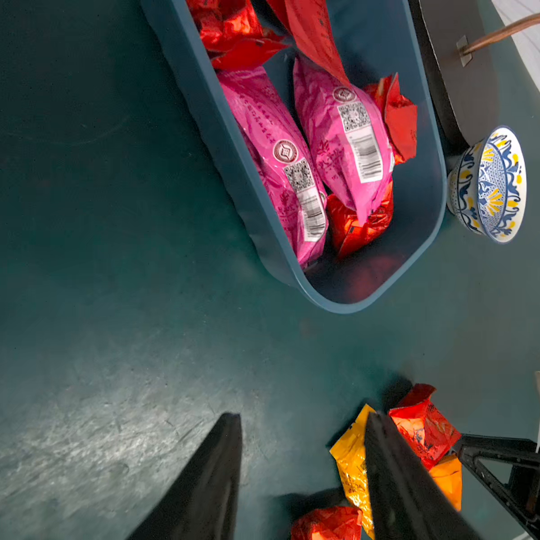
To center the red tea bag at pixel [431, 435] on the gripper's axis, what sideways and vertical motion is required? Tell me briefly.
Roughly 124 mm right and 189 mm down.
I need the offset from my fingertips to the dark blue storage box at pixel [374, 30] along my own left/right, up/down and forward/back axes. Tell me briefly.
Should be 50 mm right, 131 mm up and 209 mm forward.
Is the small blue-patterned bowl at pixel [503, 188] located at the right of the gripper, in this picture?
yes
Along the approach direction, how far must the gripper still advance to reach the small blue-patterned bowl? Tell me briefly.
Still 307 mm.
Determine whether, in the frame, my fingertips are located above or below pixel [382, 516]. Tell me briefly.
In the frame, the fingertips are above pixel [382, 516].
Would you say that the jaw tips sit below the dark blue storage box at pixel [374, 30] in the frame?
Yes.
